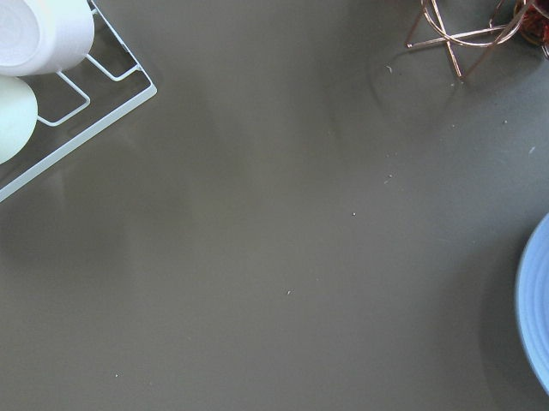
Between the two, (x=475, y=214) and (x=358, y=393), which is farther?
(x=475, y=214)

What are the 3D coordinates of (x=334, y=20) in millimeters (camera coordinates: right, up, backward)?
(58, 186, -393)

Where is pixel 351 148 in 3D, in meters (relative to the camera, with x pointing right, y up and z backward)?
(0.071, 0.055, -0.370)

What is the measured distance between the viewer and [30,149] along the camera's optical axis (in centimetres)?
37.6

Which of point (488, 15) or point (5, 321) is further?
point (488, 15)

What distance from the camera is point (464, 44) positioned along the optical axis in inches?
12.75

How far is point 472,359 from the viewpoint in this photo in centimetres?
33.4

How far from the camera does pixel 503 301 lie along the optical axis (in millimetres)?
342

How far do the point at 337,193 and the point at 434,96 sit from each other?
13.3cm

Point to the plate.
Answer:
(536, 318)

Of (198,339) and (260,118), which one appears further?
(260,118)

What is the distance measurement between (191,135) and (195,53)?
8.5 centimetres

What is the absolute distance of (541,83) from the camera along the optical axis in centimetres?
37.6

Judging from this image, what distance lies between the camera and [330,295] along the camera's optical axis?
0.346m

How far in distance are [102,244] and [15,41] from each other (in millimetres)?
182

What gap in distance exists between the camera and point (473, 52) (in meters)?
0.384

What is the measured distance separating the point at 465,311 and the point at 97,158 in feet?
1.173

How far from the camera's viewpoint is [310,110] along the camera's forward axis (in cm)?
37.7
